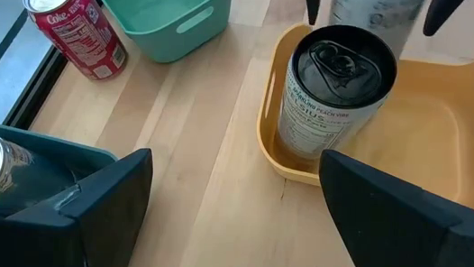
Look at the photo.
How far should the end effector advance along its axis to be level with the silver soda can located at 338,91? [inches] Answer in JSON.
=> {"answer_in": 2.3}
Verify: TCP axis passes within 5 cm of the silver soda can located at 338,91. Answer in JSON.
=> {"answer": false}
